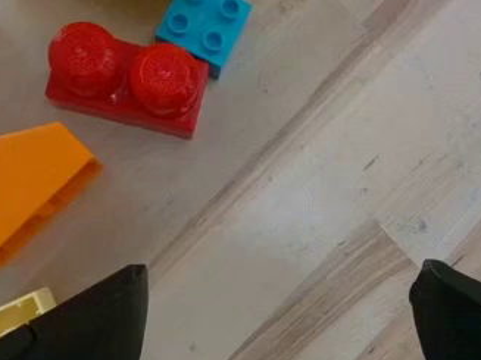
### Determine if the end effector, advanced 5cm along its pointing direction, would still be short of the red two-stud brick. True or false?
true

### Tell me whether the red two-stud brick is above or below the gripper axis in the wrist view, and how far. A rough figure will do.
3cm up

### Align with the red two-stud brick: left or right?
left

